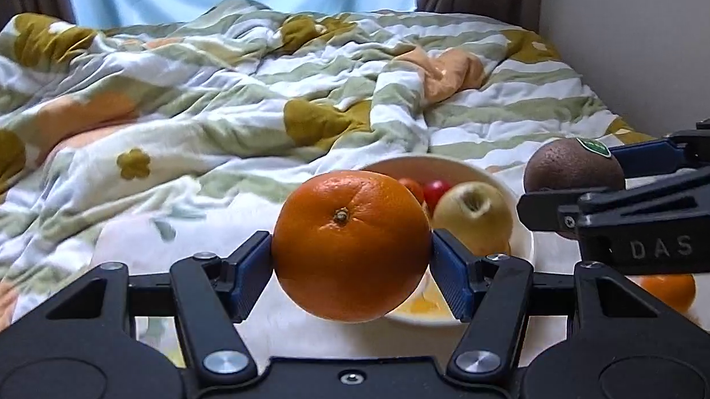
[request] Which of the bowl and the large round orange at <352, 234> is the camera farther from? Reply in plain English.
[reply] The bowl is more distant.
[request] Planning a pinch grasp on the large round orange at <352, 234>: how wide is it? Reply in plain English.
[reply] Around 51 mm across.
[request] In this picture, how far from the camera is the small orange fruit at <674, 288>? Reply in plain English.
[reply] Looks like 281 mm.
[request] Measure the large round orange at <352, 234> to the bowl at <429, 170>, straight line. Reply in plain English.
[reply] Close to 319 mm.
